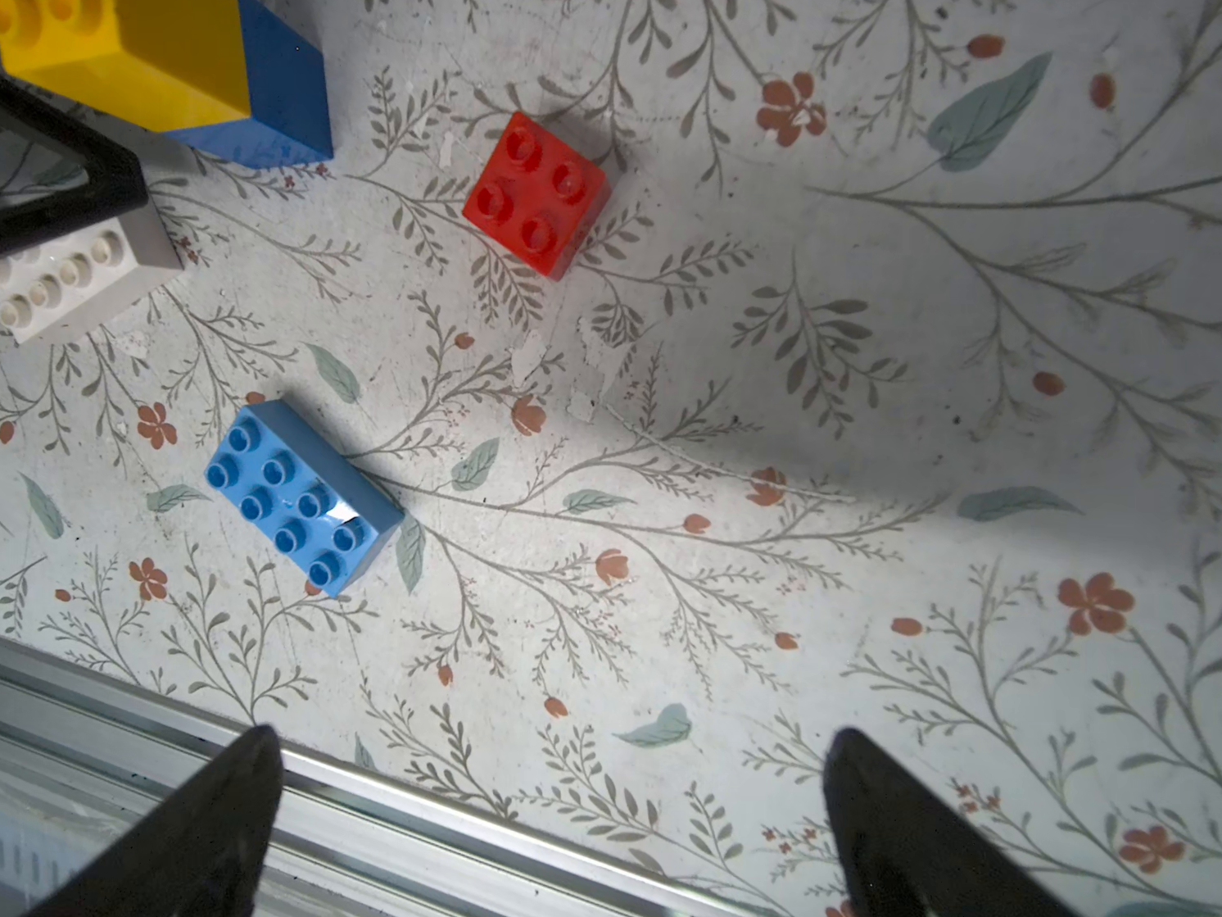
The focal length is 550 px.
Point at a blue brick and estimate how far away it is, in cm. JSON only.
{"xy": [328, 519], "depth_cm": 19.1}
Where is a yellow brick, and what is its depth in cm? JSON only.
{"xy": [126, 34], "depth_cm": 11.6}
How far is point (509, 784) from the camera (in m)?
0.215
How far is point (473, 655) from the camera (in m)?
0.209
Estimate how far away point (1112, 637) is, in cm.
16.5
